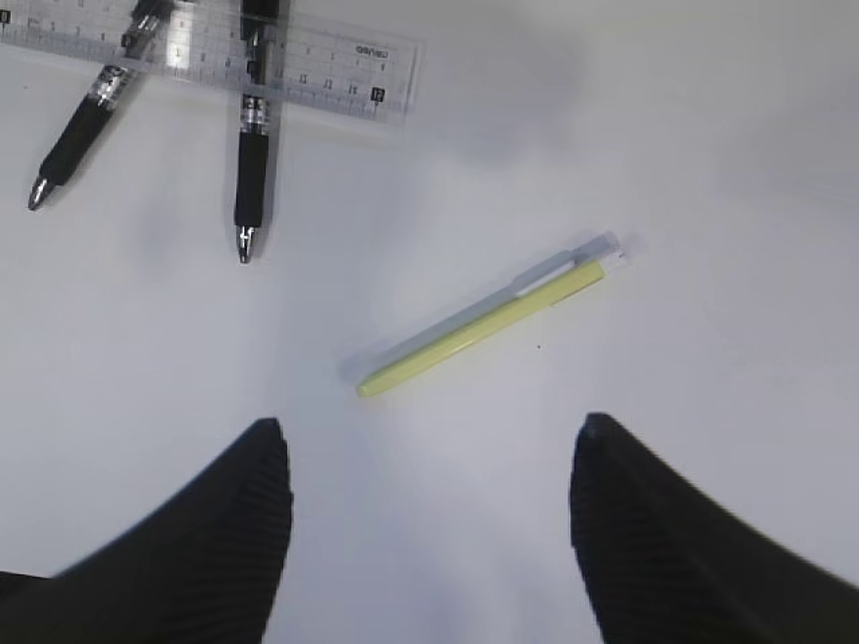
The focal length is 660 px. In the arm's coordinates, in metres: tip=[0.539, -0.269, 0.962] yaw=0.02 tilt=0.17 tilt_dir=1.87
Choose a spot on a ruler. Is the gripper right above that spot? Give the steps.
Ruler: at (350, 70)
Going straight down, the gripper lands at: (436, 253)
Error right in the image ≈ -0.034 m
Error up in the image ≈ 0.075 m
Image right, in the arm's axes = (cos(yaw), sin(yaw)) = (cos(0.02), sin(0.02)) = (1.000, 0.020)
Image up, in the arm's axes = (-sin(yaw), cos(yaw)) = (-0.020, 1.000)
Move = error right * image right + error up * image up = -0.034 * (1.000, 0.020) + 0.075 * (-0.020, 1.000) = (-0.036, 0.074) m
New position = tip + move = (0.539, -0.269) + (-0.036, 0.074) = (0.503, -0.195) m
Length of the move = sqrt((-0.036)^2 + 0.074^2) = 0.082 m
Lined up (within 0.02 m)? 0.082 >= 0.02, so no
